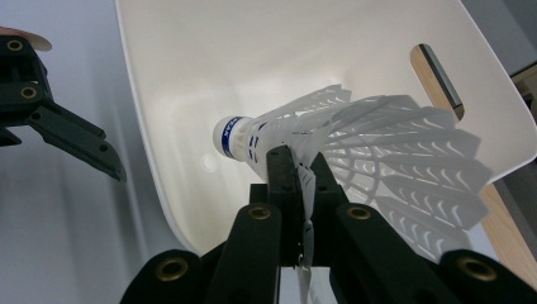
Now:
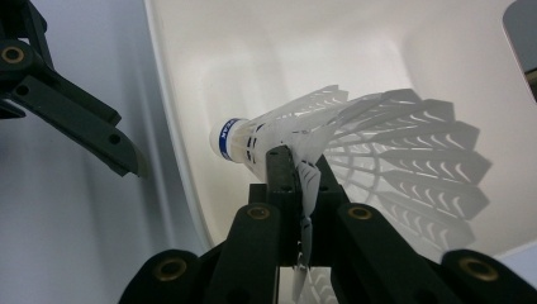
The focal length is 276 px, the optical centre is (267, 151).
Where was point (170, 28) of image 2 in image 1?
[142, 73]
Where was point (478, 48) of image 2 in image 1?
[398, 81]
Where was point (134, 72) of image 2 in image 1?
[111, 110]
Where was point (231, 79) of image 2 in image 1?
[197, 113]
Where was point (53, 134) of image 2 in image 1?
[34, 167]
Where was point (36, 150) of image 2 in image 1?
[16, 182]
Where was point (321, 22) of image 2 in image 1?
[272, 64]
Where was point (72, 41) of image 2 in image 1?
[54, 85]
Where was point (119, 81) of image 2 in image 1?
[97, 118]
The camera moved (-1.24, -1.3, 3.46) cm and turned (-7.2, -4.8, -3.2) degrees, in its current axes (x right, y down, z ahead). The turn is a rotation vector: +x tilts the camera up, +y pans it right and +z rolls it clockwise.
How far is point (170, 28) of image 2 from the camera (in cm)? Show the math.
Match in image 1: (142, 73)
Lens distortion: small
Without the rotation = (142, 73) rotated by (7.2, 4.8, 3.2) degrees = (169, 31)
Disparity in y = 31 - 28 = 3 px, too small to triangulate
Estimated depth ≈ 18.3 cm
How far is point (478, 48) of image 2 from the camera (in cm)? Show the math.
Match in image 1: (398, 81)
Lens distortion: small
Without the rotation = (398, 81) rotated by (7.2, 4.8, 3.2) degrees = (439, 47)
Disparity in x = 439 - 478 = -39 px
Pixels from centre = 439 - 267 = 172 px
Depth = (focal length · move right - pixels from centre · move ahead) / disparity = (276 · (-1.24) - 172 · 3.46) / (-39) = (-342.24 - 595.12) / (-39) = -937.36 / (-39) = 24.0 cm
